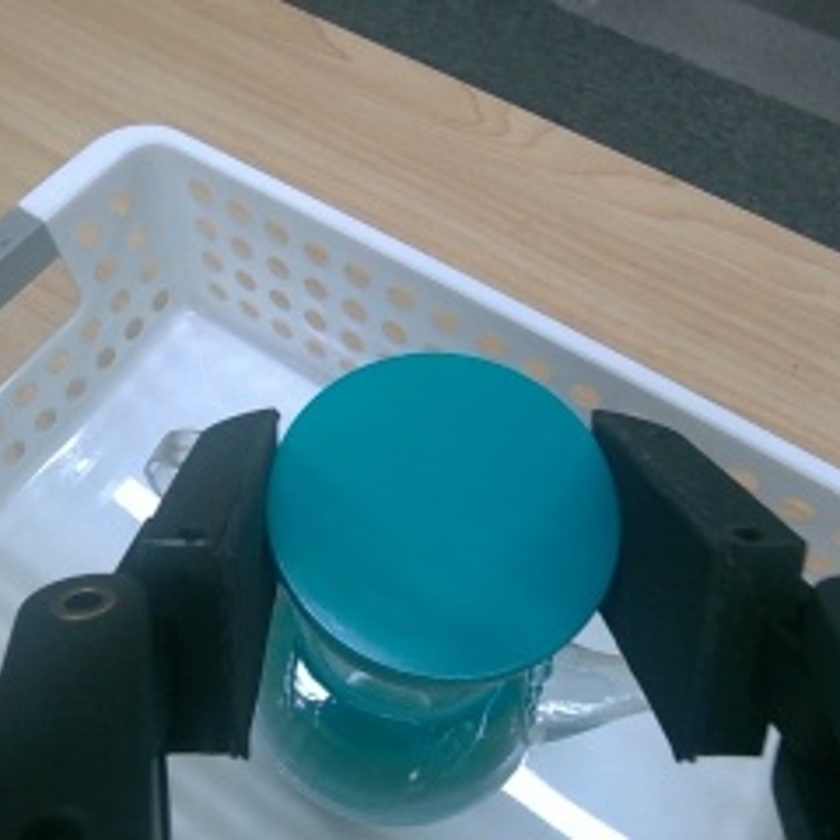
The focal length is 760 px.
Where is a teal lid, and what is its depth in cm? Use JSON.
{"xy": [442, 484], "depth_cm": 8.4}
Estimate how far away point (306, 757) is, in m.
0.119
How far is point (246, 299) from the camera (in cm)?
25.6
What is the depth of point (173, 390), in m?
0.262
